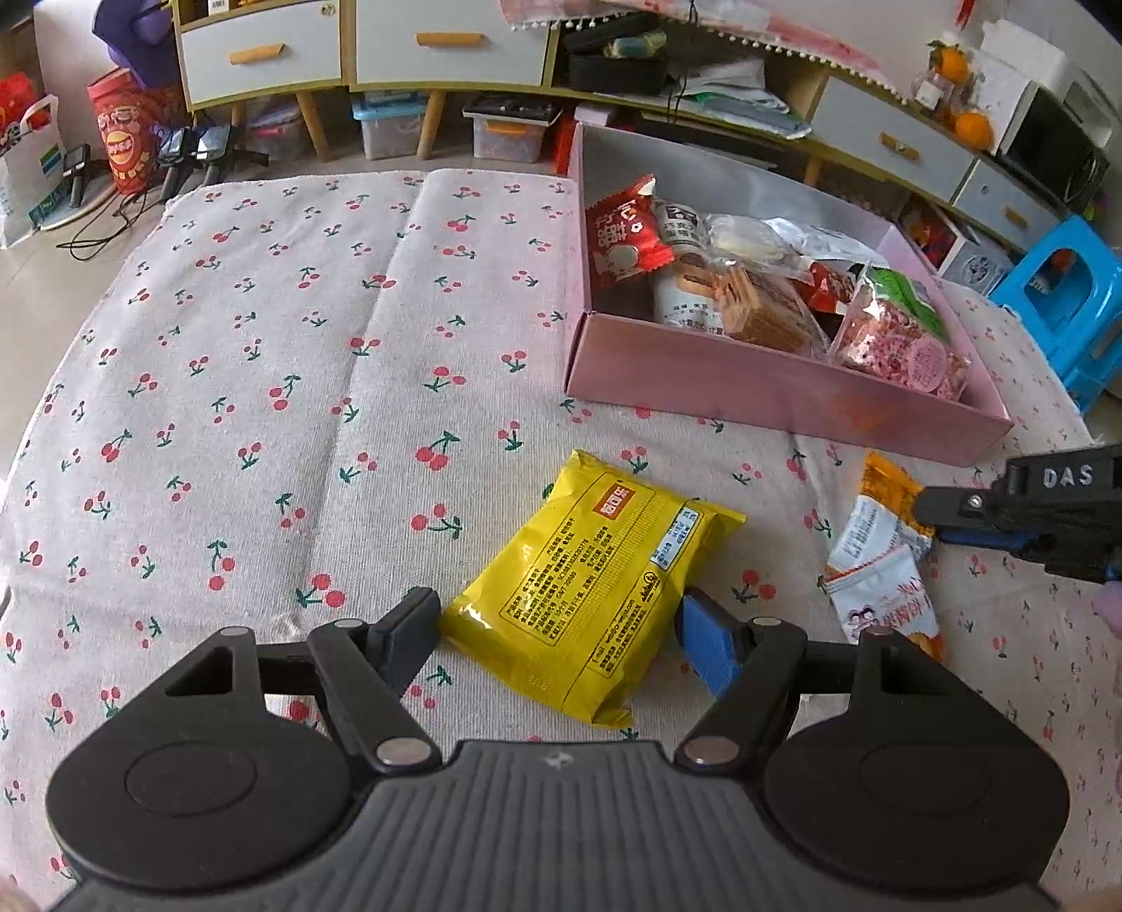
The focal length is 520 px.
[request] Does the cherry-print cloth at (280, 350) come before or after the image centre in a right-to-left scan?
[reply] after
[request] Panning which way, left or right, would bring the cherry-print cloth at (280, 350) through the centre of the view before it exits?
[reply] left
